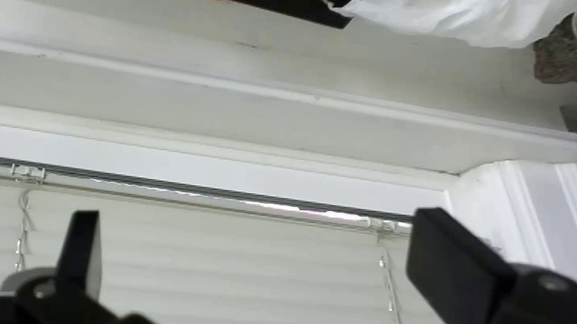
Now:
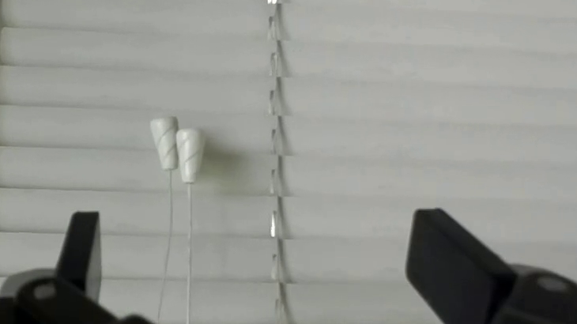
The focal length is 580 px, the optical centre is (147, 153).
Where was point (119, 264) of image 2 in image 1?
out of view
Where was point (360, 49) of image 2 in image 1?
hidden
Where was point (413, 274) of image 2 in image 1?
on the gripper
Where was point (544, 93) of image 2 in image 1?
[187, 295]
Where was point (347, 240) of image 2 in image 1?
out of view
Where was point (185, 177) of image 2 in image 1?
out of view
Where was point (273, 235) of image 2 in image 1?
out of view
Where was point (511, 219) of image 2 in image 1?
out of view
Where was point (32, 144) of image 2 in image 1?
out of view
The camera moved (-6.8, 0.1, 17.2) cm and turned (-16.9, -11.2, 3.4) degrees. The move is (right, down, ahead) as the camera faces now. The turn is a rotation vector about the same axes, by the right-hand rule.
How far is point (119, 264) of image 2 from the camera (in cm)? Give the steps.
Match in image 1: out of view, so can't triangulate
Depth by eye ~ 24.9 cm
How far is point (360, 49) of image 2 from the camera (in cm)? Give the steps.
Match in image 1: hidden, so can't triangulate
Depth by eye ~ 27.4 cm
